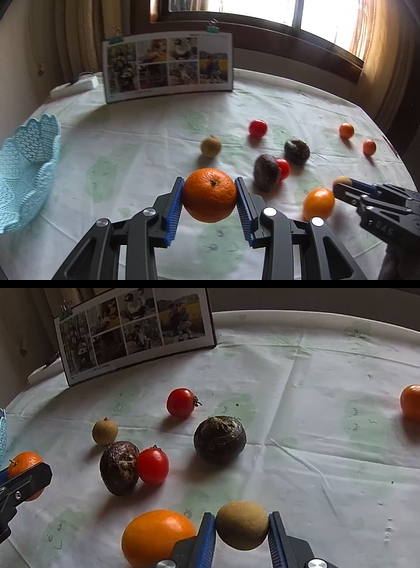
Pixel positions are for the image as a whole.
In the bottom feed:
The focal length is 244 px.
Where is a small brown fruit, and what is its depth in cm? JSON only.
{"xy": [241, 530], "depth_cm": 10.9}
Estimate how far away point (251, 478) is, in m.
0.17
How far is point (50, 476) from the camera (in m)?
0.14
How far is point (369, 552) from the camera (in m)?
0.12
